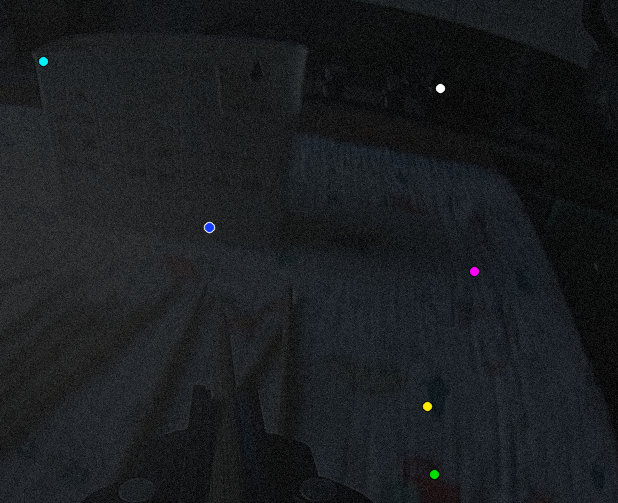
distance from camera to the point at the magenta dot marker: 14.9 inches
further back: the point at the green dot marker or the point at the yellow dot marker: the point at the yellow dot marker
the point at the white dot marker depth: 33.1 inches
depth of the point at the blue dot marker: 13.6 inches
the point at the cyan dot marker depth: 10.8 inches
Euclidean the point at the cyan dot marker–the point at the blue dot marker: 7.0 inches
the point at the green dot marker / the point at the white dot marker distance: 30.5 inches
